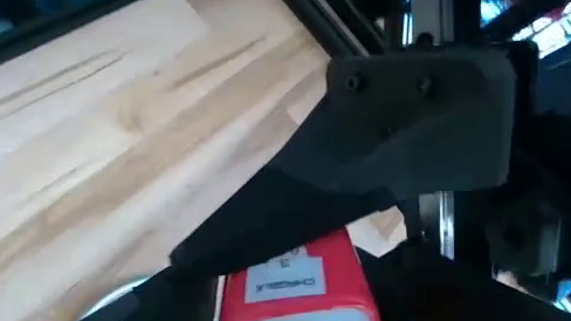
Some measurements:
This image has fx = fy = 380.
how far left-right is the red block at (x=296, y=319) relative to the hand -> 8mm to the left
